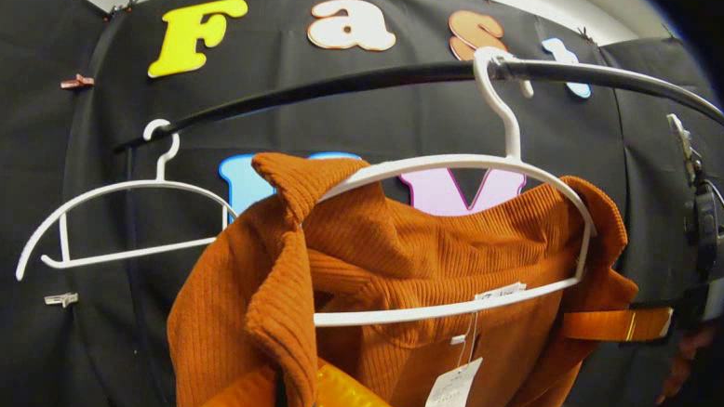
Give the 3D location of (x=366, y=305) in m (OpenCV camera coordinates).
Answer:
(0.005, 0.069, 0.170)

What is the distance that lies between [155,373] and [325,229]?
550mm

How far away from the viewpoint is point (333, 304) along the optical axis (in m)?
0.173

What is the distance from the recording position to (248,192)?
667mm

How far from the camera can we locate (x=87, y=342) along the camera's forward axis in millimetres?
509

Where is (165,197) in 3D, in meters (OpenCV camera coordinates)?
(-0.498, -0.025, 0.640)

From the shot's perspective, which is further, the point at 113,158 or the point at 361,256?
the point at 113,158

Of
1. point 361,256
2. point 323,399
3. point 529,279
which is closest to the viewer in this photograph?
point 323,399

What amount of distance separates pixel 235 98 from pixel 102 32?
0.737m

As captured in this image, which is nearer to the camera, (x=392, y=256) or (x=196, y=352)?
(x=196, y=352)

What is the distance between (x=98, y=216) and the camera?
58.4cm

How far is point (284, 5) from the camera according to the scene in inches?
28.11

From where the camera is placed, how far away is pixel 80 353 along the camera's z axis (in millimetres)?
471

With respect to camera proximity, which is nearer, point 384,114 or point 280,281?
point 280,281

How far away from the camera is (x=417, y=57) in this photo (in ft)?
2.453

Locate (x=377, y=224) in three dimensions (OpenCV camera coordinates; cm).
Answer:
(0.8, 1.2, 15.6)

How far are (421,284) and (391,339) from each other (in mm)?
45

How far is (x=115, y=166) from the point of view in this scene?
0.615 meters

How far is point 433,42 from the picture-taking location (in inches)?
29.70

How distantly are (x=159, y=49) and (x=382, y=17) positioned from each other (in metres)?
0.696

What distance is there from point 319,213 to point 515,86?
0.829m

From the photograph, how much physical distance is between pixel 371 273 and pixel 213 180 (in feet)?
2.057

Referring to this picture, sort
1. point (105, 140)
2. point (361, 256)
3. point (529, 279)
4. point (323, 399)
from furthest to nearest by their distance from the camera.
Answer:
point (105, 140)
point (529, 279)
point (361, 256)
point (323, 399)
